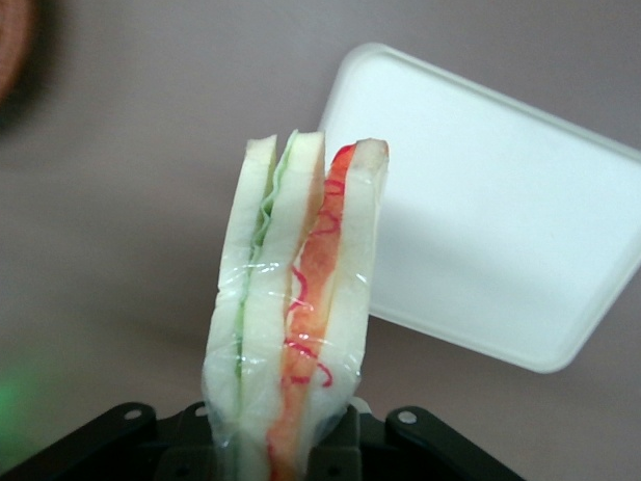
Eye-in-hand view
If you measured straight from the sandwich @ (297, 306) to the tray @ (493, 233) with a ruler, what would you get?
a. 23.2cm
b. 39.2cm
b
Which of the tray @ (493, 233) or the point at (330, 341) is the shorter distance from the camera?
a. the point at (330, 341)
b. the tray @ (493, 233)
a
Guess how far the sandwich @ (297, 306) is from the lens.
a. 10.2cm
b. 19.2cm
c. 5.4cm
a
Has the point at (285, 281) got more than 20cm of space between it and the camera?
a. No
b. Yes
a
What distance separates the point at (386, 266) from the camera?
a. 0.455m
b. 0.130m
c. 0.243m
a
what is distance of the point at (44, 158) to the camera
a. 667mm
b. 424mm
b
